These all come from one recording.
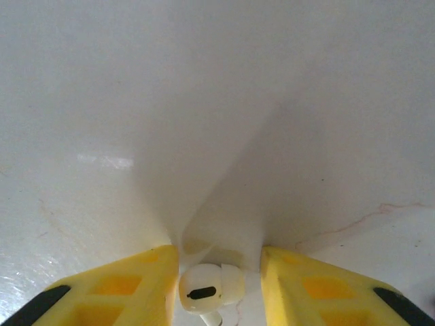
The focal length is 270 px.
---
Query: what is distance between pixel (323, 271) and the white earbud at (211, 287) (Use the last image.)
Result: Best guess: 0.034 metres.
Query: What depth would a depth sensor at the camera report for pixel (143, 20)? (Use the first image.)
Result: Its depth is about 0.060 metres.
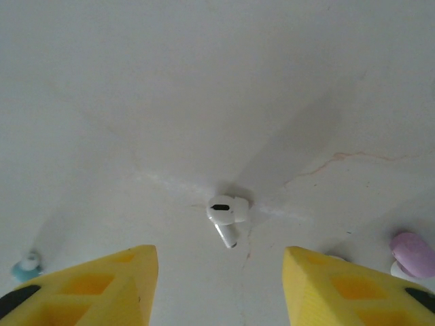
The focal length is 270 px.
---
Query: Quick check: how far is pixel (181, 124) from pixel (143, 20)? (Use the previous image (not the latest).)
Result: They're about 0.026 metres apart.
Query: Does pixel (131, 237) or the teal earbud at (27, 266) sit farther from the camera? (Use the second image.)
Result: Farther: the teal earbud at (27, 266)
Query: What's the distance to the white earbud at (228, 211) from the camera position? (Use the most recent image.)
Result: I'd say 0.137 metres.
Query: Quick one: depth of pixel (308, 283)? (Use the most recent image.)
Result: Looks like 0.069 metres.
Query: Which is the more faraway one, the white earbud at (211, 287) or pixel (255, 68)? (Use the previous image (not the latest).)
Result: The farther one is the white earbud at (211, 287).
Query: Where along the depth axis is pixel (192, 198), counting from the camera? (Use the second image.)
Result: The camera is 0.151 metres from pixel (192, 198).
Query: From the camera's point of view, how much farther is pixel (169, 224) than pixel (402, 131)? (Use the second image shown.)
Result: It's 0.051 metres farther away.
